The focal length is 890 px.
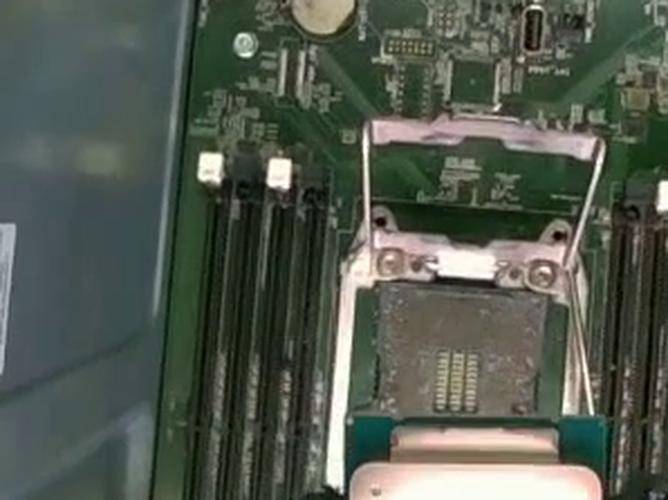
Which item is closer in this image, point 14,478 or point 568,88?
point 14,478

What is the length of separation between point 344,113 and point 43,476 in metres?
0.13

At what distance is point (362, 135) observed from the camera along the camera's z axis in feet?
0.91

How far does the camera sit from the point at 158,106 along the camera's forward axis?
0.863 ft

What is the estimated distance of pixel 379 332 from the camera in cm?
27.7

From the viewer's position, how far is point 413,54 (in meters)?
0.27

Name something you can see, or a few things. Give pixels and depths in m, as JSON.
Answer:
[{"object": "socket", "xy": [453, 348], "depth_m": 0.275}]

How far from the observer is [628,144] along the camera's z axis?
0.27m

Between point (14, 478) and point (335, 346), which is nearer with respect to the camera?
point (14, 478)

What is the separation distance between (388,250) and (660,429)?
100 mm

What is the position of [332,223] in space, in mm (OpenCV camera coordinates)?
(0, -9, 279)

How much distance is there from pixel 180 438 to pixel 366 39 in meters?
0.14

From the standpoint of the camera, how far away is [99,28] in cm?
21.1

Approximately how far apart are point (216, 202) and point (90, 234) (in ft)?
0.20

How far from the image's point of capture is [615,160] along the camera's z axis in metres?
0.27

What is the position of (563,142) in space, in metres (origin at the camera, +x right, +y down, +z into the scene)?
(0.068, -0.032, 0.258)

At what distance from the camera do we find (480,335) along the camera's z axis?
0.27 metres
